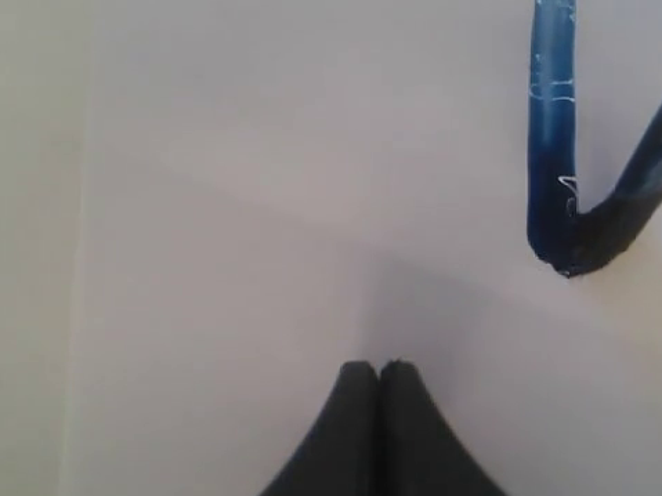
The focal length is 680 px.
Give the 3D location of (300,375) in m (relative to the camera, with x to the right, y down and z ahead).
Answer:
(-0.006, 0.025, 0.135)

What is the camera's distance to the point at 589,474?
0.136 meters

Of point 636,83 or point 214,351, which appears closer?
point 214,351

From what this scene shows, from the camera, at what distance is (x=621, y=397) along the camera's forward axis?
14.2cm

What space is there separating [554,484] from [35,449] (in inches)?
3.85

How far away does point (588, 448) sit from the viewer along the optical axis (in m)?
0.138

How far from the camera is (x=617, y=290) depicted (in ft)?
0.488

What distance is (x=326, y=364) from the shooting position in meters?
0.136

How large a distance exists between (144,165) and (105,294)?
0.092 feet

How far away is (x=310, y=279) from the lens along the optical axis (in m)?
0.141

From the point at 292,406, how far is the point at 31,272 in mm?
56

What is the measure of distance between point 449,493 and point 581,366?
7.7cm

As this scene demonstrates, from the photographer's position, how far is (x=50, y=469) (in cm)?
12.5

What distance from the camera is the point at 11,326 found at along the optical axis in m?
0.131

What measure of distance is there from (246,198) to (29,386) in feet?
0.176

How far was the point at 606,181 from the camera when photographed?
0.156 m

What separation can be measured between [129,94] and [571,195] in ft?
0.329

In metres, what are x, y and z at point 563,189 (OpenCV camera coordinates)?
(0.053, -0.013, 0.153)

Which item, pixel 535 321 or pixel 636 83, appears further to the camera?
pixel 636 83

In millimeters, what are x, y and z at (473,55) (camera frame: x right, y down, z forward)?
(34, -46, 162)
